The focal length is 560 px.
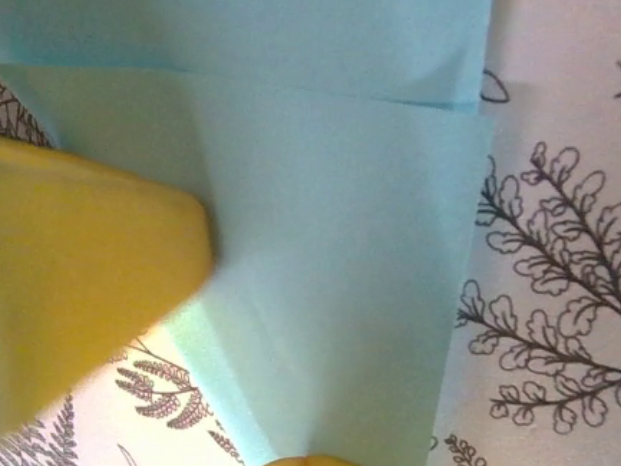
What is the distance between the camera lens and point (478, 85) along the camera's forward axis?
64 mm

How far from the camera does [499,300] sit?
68 millimetres

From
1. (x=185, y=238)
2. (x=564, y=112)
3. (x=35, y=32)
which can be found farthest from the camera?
(x=35, y=32)

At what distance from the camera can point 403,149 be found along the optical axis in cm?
6.9

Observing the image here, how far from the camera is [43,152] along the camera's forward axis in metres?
0.079

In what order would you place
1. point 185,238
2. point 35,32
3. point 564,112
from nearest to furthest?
point 564,112, point 185,238, point 35,32

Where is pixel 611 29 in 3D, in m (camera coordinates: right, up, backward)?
(0.029, 0.020, -0.056)

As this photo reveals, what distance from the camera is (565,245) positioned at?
6.2 centimetres

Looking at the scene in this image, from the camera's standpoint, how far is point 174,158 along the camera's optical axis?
90 mm

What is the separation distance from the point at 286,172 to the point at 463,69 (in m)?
0.027

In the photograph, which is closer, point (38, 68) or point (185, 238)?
point (185, 238)

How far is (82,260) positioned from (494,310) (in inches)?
2.05

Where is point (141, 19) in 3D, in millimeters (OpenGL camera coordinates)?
(-26, 33, -88)

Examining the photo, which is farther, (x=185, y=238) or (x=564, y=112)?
(x=185, y=238)

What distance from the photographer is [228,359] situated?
94mm

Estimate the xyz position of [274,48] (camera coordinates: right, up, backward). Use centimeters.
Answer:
(-0.5, 2.4, -7.6)

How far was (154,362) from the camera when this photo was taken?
4.25 inches

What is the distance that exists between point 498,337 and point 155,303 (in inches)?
1.86

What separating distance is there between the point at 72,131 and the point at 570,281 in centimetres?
8.6

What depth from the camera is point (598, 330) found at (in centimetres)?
6.2

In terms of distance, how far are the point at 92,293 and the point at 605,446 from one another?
66 millimetres

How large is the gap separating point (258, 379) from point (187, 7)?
5.8 centimetres

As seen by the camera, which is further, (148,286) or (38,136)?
(38,136)
